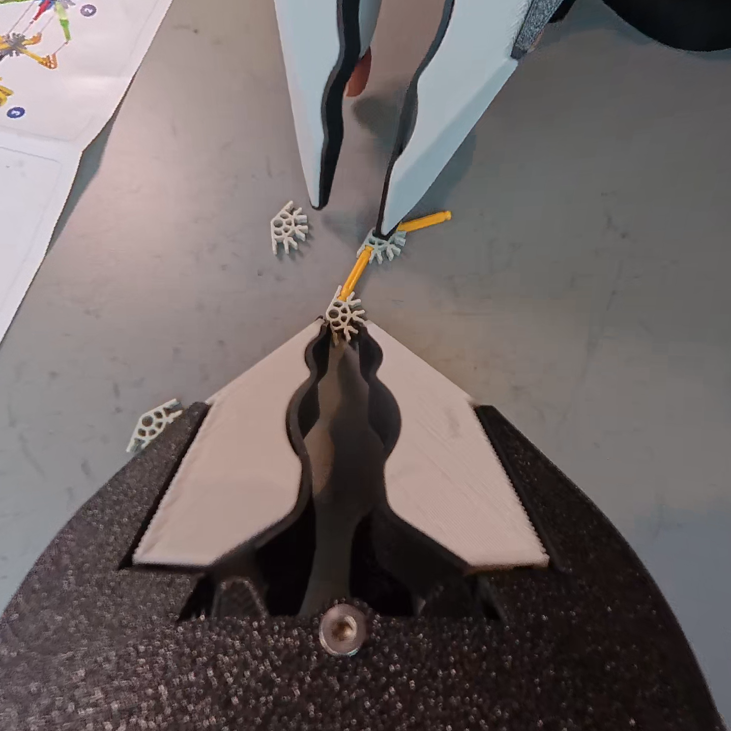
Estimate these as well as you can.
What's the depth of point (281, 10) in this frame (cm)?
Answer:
Looks like 12.0 cm.
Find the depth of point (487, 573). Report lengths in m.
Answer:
I'd say 0.063 m.
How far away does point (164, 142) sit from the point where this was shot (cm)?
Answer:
The depth is 16.9 cm.
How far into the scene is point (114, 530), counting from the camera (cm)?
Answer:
About 6.6 cm from the camera.
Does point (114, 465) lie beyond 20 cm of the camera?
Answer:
No.
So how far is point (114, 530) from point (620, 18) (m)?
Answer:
0.291 m
